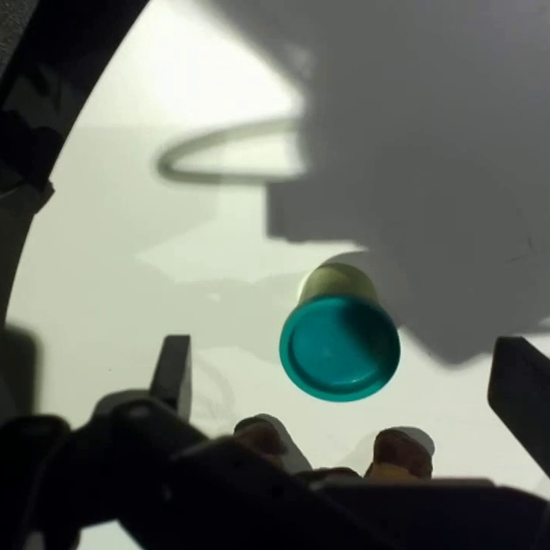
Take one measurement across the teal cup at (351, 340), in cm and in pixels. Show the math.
Physical size ~ 5.0 cm
Edge pixels: (292, 311), (398, 363)
Size in the image = sqrt((398 - 292)**2 + (363 - 311)**2) = 118 px
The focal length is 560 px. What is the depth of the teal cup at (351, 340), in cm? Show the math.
Distance = focal length * physical size / size in the image = 560 * 5.0 / 118 = 23.7 cm
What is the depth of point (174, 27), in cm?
24.8
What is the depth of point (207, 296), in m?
0.300
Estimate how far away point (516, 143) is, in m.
0.244
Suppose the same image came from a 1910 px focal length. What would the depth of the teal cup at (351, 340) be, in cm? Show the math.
Distance = focal length * physical size / size in the image = 1910 * 5.0 / 118 = 80.9 cm
